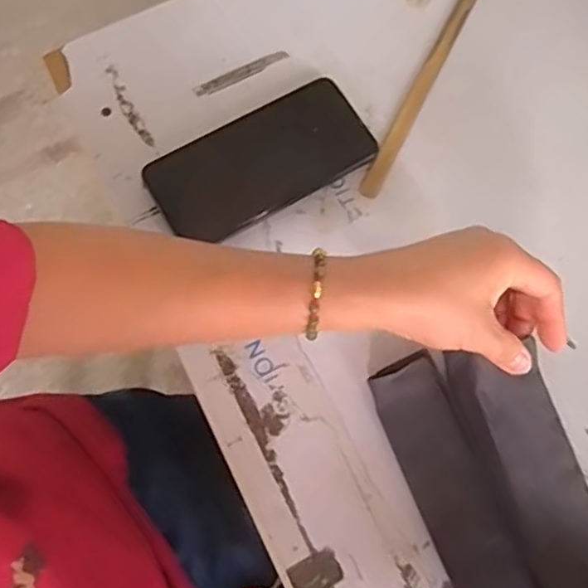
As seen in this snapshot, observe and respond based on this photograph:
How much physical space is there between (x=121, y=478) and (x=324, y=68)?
0.345m

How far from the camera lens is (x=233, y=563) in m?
0.492

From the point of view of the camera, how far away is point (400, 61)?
50.5 centimetres

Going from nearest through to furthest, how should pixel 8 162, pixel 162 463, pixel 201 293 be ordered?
pixel 201 293
pixel 162 463
pixel 8 162

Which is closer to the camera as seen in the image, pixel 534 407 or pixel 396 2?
pixel 534 407

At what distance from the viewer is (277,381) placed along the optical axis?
1.473 ft

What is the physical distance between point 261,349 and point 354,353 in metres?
0.065

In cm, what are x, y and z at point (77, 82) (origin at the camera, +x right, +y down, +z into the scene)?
(-17.2, -16.9, 49.4)

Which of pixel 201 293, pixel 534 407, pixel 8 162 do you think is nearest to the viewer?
pixel 201 293

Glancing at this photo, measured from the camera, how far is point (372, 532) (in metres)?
0.430

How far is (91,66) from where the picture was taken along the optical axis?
494 millimetres

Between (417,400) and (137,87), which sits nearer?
(417,400)

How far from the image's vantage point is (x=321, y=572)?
0.424 m

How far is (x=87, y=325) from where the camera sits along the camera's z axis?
0.361 meters

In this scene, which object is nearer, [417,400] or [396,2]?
[417,400]

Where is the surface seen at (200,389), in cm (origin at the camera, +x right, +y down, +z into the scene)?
(-6.4, 6.4, 44.5)

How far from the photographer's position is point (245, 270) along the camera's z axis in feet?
1.164

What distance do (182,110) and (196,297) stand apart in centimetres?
20.3

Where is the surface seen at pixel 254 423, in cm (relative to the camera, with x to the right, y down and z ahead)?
(-2.7, 8.6, 44.3)

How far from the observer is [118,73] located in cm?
49.3

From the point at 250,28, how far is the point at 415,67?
136 millimetres

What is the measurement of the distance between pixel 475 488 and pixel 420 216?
0.623 ft

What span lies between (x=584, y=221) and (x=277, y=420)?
267mm
